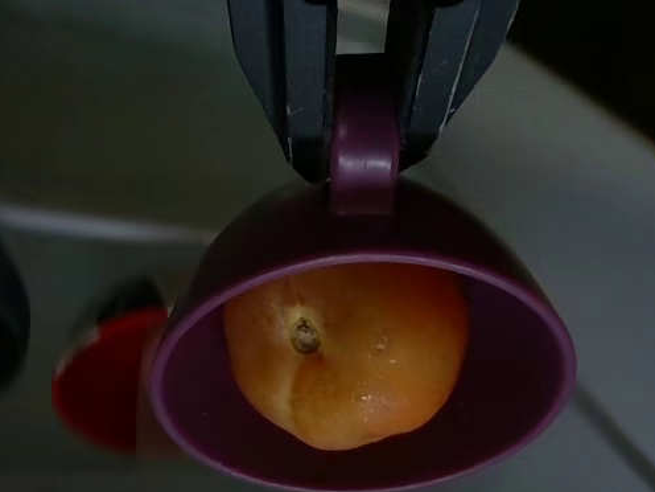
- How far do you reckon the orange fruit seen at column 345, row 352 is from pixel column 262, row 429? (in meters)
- ~0.038 m
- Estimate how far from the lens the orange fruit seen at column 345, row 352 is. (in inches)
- ~4.3 in
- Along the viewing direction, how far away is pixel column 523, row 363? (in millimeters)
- ~118 mm
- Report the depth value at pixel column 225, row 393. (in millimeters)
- ~129 mm
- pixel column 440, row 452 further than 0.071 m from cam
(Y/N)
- Y
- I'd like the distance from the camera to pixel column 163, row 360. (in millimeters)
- ~98 mm
